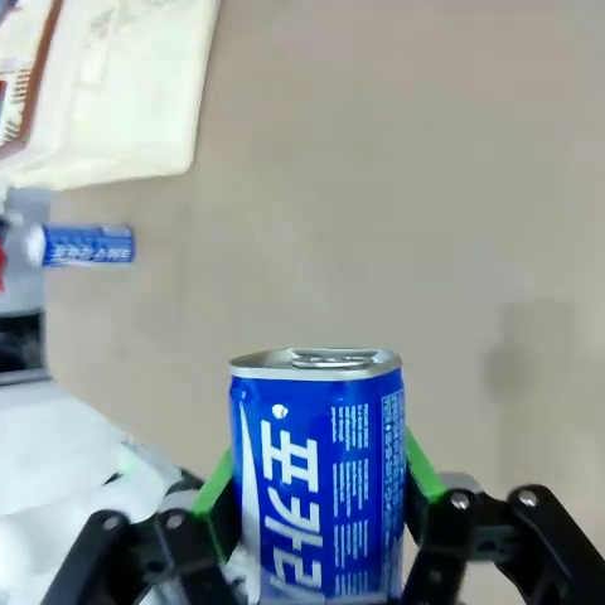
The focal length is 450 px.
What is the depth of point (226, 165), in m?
0.447
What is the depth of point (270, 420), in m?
0.102
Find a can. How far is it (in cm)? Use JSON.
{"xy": [316, 415], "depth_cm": 9.9}
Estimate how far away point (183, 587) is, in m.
0.082
